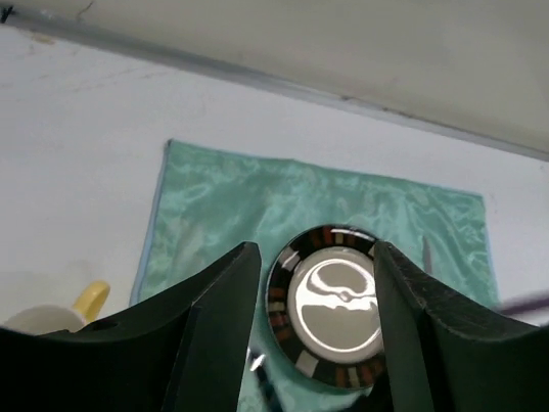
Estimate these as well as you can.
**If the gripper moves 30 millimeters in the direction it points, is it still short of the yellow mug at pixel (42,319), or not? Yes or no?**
Yes

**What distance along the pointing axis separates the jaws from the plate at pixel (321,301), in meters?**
0.162 meters

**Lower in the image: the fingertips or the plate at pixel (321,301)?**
The plate at pixel (321,301)

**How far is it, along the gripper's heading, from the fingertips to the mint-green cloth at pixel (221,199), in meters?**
0.279 meters

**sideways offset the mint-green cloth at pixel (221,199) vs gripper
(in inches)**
5.8 inches left

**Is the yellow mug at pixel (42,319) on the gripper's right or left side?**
Left

